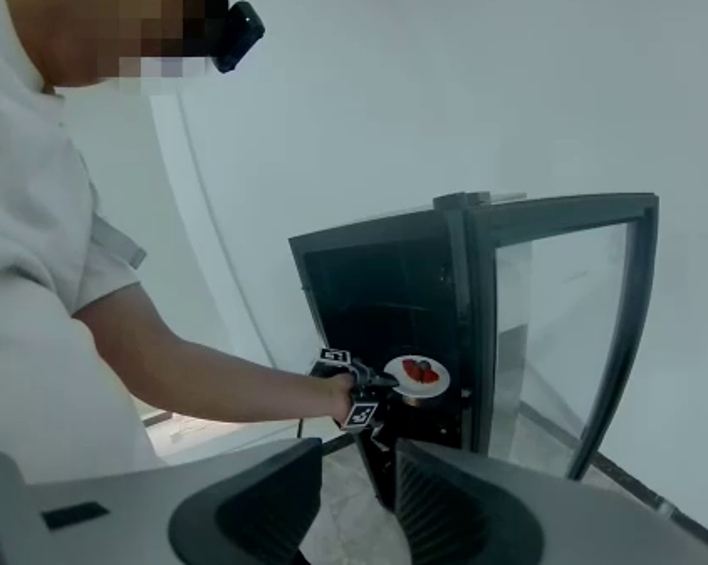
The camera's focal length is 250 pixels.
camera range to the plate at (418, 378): 54 cm
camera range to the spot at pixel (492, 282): 24 cm
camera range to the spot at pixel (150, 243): 90 cm
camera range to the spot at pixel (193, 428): 98 cm
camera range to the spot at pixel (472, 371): 27 cm
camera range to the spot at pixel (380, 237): 36 cm
